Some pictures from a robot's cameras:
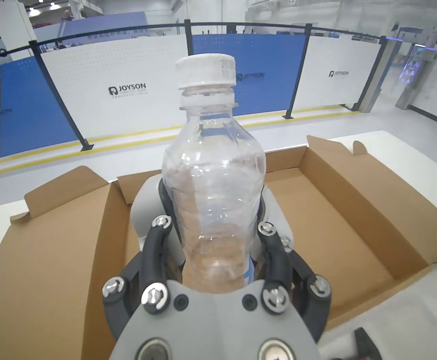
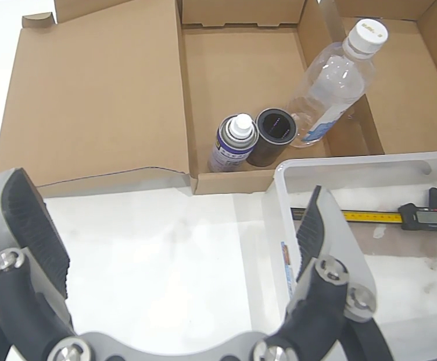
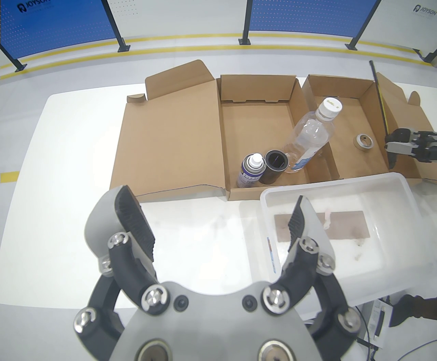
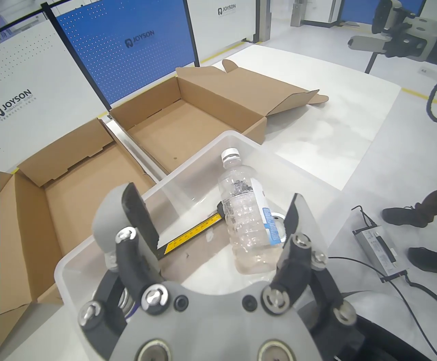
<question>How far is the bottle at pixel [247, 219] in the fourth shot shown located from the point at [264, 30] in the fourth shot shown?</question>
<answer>393.3 centimetres</answer>
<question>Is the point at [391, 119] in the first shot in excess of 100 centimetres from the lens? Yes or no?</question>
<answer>Yes</answer>
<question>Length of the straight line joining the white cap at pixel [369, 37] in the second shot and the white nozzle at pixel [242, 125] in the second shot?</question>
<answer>13.3 centimetres</answer>
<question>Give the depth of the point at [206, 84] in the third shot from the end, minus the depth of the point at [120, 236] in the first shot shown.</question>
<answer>14.0 centimetres</answer>
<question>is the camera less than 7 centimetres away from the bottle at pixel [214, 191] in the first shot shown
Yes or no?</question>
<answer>No</answer>
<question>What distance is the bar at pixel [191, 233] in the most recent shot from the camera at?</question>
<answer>26.8 centimetres</answer>
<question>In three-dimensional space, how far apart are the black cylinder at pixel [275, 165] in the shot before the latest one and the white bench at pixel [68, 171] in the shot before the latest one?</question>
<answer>50.1 centimetres</answer>
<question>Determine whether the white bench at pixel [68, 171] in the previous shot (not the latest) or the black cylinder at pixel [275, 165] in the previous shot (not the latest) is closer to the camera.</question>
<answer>The black cylinder</answer>
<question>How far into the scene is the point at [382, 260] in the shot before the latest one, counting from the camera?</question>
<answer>32.8 centimetres</answer>
